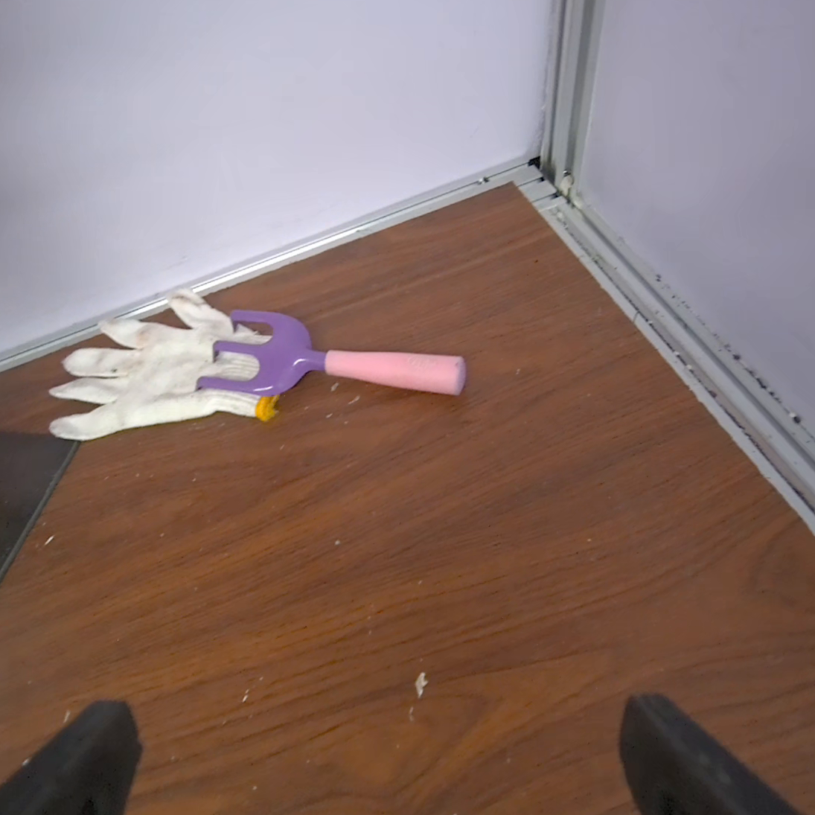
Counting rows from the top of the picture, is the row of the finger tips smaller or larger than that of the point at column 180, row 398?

Larger.

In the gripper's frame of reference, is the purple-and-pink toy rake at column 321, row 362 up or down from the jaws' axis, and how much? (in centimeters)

Down: 4.7 cm.

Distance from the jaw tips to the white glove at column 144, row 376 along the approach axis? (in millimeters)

343 mm.

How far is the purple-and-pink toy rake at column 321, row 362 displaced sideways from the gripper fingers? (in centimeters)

Left: 2.7 cm.

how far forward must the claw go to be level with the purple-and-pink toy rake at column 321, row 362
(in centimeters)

30.9 cm.

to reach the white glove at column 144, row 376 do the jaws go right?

No.

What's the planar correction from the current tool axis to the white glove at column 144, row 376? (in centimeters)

Left: 18.5 cm, down: 7.2 cm.

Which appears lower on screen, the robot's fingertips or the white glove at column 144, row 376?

The robot's fingertips.

